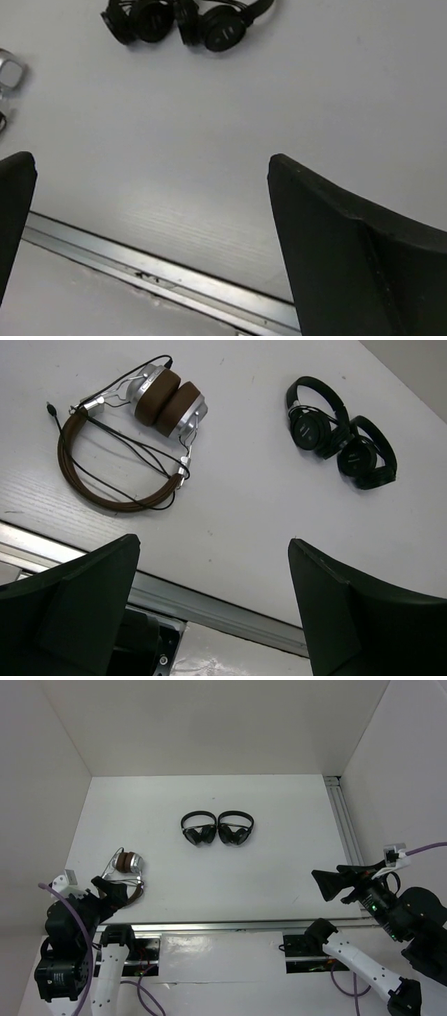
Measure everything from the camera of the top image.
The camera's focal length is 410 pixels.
How far sideways must you move the gripper to be aligned with the edge rail at [135, 263], in cm? Tell me briefly.
Maybe 3.2 cm to the left.
Along the direction of approach, how far does the edge rail at [135, 263] lie ahead of the tips, in cm? Tell me briefly.
Close to 10.2 cm.
